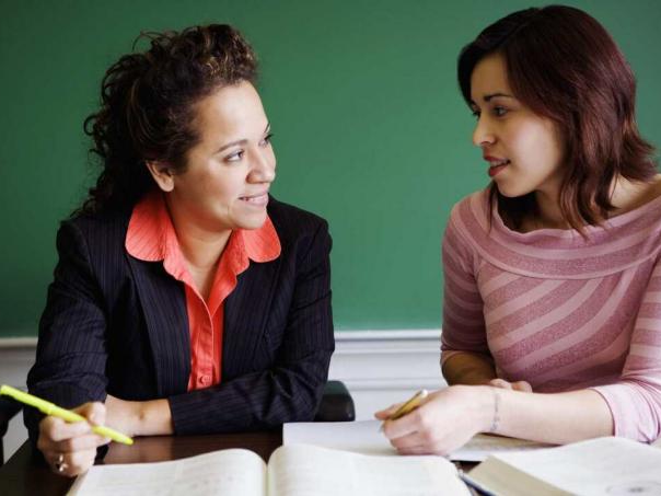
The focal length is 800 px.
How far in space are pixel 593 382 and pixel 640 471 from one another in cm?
48

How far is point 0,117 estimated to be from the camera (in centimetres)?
208

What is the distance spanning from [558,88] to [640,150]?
0.21 metres

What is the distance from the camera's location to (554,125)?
1377mm

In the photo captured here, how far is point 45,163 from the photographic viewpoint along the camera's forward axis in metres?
2.11

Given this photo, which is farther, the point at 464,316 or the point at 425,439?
the point at 464,316

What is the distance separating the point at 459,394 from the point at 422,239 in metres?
1.17

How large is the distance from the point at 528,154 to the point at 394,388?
109cm

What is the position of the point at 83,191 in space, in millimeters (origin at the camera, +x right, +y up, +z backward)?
(-663, 153, -2130)

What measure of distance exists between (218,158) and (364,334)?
89 centimetres

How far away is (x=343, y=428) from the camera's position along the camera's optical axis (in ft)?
3.90

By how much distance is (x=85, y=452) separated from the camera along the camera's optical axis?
40.6 inches

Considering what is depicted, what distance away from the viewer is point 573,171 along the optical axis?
4.61 feet

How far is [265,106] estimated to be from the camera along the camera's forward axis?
2.14 metres

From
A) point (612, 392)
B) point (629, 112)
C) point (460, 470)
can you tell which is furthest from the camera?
point (629, 112)

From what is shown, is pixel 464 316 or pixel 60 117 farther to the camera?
pixel 60 117

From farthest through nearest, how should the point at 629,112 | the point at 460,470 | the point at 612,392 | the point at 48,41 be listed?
1. the point at 48,41
2. the point at 629,112
3. the point at 612,392
4. the point at 460,470

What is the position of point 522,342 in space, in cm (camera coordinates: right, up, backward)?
(35, -17, -144)

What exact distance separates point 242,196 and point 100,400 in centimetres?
45

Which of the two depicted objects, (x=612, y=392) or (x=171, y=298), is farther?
(x=171, y=298)

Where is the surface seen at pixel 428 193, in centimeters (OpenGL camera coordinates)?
(27, 15, -220)

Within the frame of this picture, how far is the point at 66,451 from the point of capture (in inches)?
40.5

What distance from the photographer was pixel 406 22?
7.04ft
